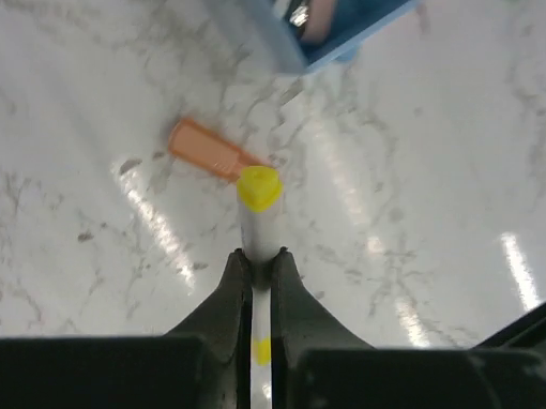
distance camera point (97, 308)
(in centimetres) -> 31.3 cm.
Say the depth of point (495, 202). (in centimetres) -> It's roughly 37.1 cm from the lens.
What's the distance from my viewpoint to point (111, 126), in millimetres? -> The camera is 285 mm from point (111, 126).
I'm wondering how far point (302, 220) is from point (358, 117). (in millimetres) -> Roughly 90 mm.
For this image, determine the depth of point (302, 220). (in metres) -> Depth: 0.334 m.
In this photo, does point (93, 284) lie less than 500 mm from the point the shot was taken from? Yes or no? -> Yes
